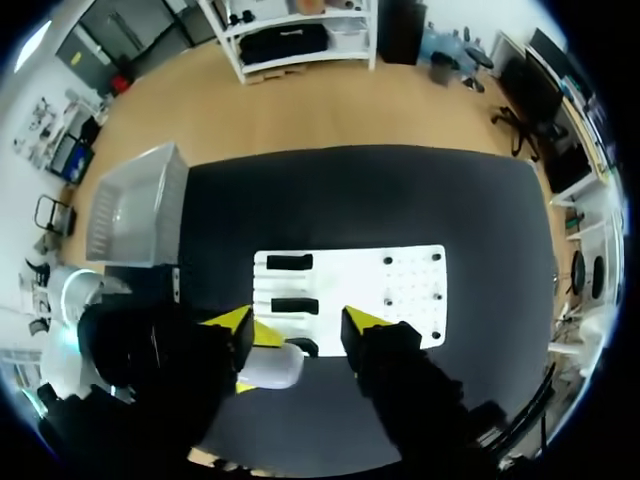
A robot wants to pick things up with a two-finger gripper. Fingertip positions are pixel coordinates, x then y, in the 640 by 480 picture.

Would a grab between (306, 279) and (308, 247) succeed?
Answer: Yes

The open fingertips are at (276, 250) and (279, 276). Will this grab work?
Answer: Yes

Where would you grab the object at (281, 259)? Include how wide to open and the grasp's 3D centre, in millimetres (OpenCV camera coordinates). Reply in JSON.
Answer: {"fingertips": [[291, 249], [291, 277]], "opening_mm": 41, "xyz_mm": [-21, 43, 305]}

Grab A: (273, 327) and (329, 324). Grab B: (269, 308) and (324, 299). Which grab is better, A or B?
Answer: B

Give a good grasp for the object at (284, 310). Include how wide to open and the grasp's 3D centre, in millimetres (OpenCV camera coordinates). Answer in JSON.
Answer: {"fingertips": [[296, 290], [297, 318]], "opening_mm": 41, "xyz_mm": [-13, 101, 291]}

